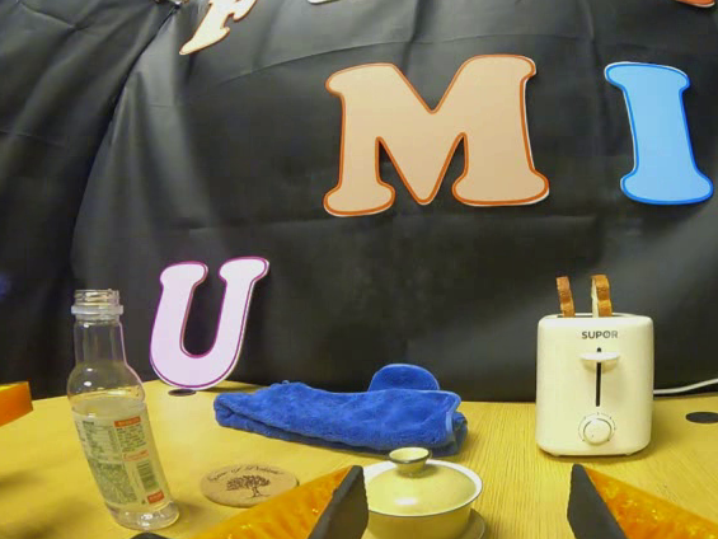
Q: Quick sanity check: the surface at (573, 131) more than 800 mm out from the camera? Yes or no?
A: No
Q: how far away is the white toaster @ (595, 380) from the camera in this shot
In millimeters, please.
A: 357 mm
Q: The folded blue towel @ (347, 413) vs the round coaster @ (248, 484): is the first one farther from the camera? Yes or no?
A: Yes
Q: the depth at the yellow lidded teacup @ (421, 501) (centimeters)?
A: 20.9 cm
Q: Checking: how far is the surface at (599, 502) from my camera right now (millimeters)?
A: 92 mm
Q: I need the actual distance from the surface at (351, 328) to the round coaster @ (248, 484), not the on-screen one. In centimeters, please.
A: 43.1 cm
